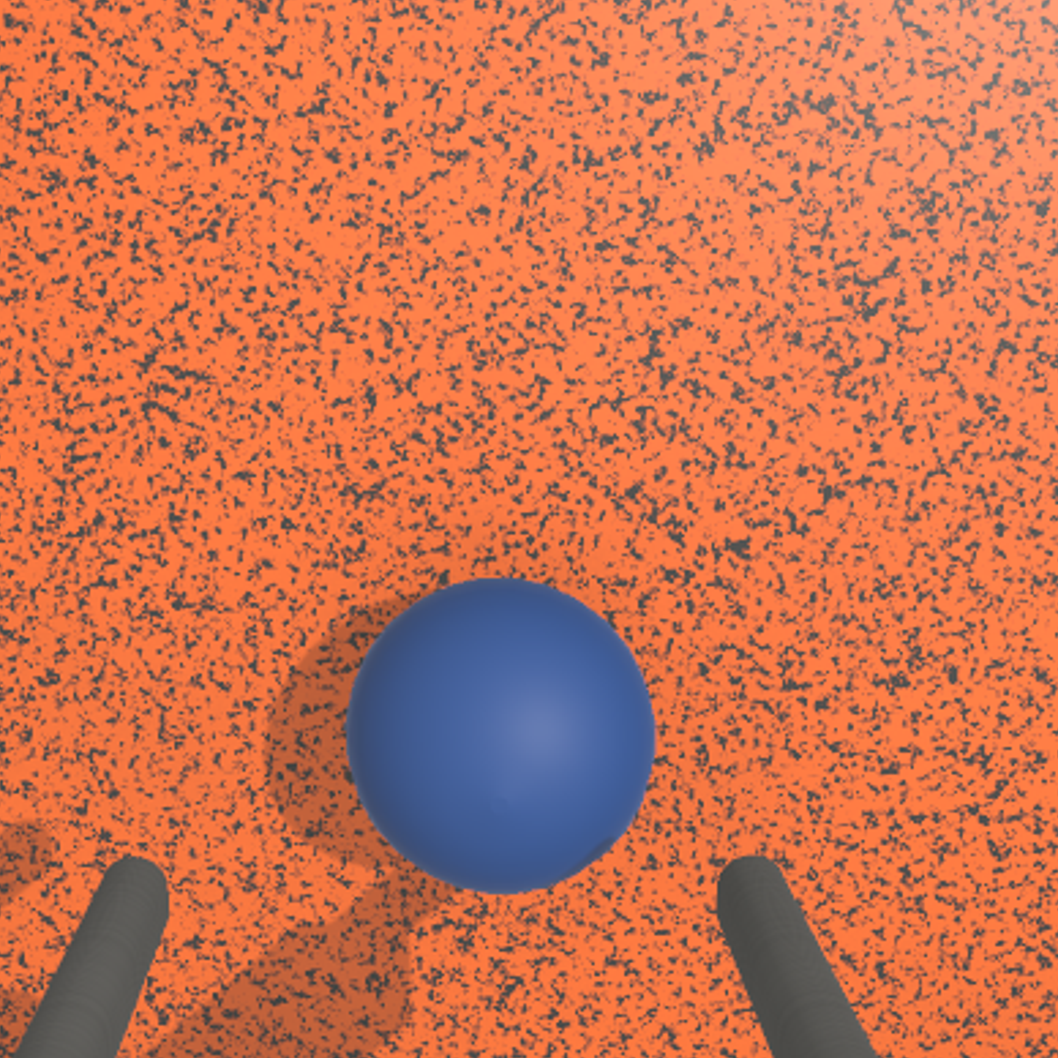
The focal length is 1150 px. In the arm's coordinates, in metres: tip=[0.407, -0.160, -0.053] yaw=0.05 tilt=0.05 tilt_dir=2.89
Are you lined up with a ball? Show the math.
Ball: at (500, 734)
Where the gripper would land: (447, 820)
Error right in the image ≈ 0.007 m
Error up in the image ≈ 0.012 m
Image right, in the arm's axes = (cos(yaw), sin(yaw)) = (cos(0.05), sin(0.05)) = (0.999, 0.050)
Image up, in the arm's axes = (-sin(yaw), cos(yaw)) = (-0.050, 0.999)
Move = error right × image right + error up × image up = 0.007 × (0.999, 0.050) + 0.012 × (-0.050, 0.999) = (0.006, 0.012) m
New position = tip + move = (0.407, -0.160) + (0.006, 0.012) = (0.413, -0.148) m
Length of the move = √(0.006² + 0.012²) = 0.013 m
Lined up (within 0.02 m)? 0.013 < 0.02, so yes
